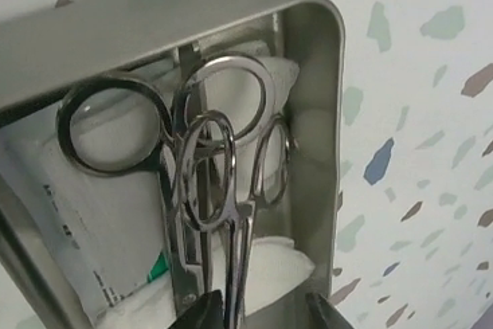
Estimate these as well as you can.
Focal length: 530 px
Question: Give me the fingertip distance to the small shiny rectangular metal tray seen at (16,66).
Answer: Approximately 3.4 in

